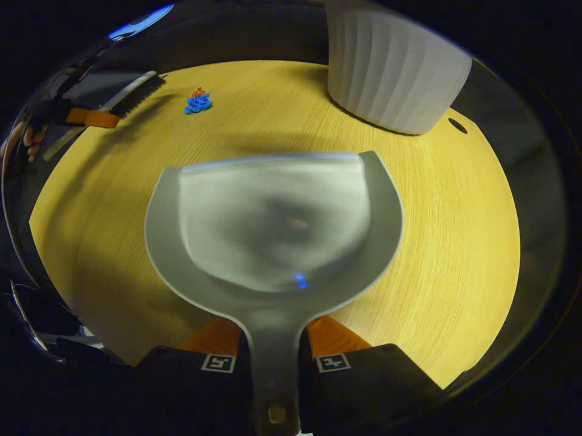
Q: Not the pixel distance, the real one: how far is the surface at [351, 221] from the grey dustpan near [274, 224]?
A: About 0.066 meters, straight-line.
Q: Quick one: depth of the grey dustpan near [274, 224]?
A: Looks like 0.162 meters.
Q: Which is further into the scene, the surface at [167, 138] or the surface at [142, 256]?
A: The surface at [167, 138].
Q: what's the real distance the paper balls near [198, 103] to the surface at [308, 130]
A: 0.175 meters
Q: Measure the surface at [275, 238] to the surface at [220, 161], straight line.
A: Approximately 0.099 meters.
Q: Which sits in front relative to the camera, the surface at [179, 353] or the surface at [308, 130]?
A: Going with the surface at [179, 353].
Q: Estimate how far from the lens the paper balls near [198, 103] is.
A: 0.218 meters.
